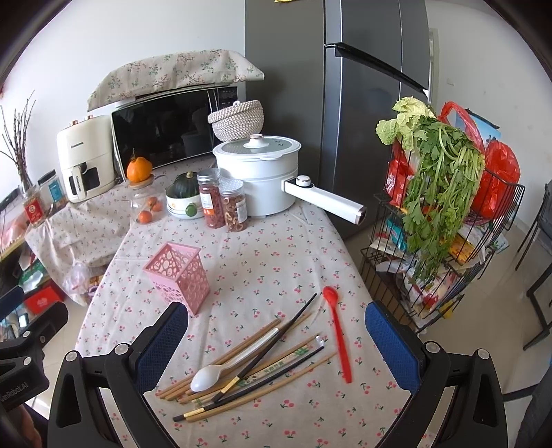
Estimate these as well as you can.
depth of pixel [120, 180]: 61.4 cm
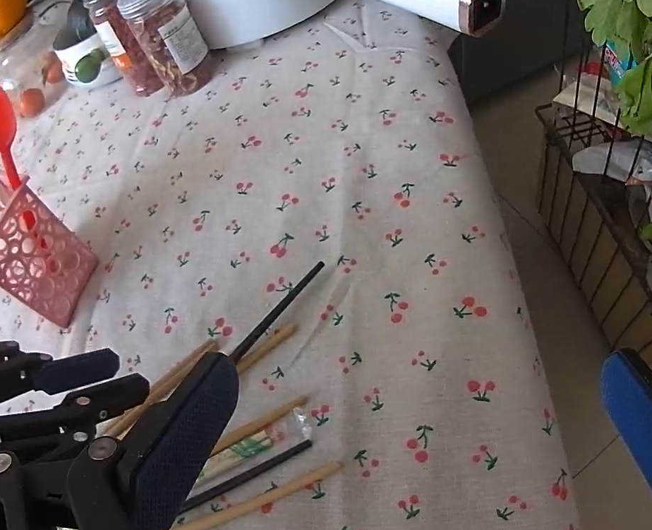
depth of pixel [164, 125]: 38.4 cm
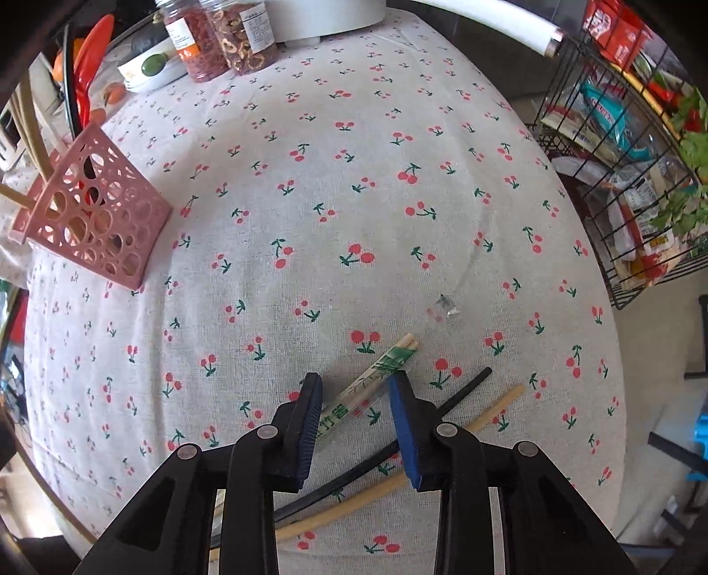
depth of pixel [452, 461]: 6.4 cm
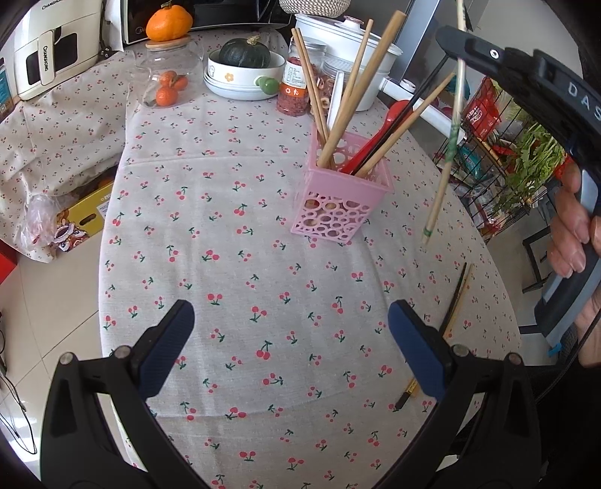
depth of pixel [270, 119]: 36.0 cm
